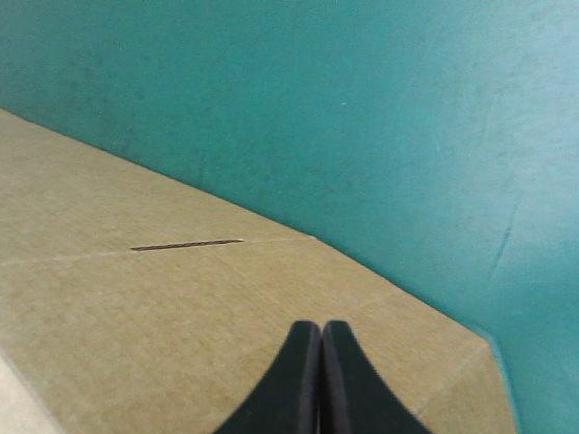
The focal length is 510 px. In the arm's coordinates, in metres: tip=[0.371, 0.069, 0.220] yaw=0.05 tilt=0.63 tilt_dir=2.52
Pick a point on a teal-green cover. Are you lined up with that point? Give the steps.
Teal-green cover: at (456, 142)
Spot straight below the gripper: (461, 298)
Error right in the picture ≈ -0.003 m
Error up in the picture ≈ 0.074 m
Picture right, in the arm's axes = (cos(yaw), sin(yaw)) = (cos(0.05), sin(0.05)) = (0.999, 0.050)
Picture up, in the arm's axes = (-sin(yaw), cos(yaw)) = (-0.050, 0.999)
Move = error right · picture right + error up · picture up = -0.003 · (0.999, 0.050) + 0.074 · (-0.050, 0.999) = (-0.007, 0.074) m
Target = tip + move = (0.371, 0.069) + (-0.007, 0.074) = (0.364, 0.143) m
Distance to move = √((-0.007)² + 0.074²) = 0.074 m
Lined up (within 0.02 m)? 0.074 ≥ 0.02, so no
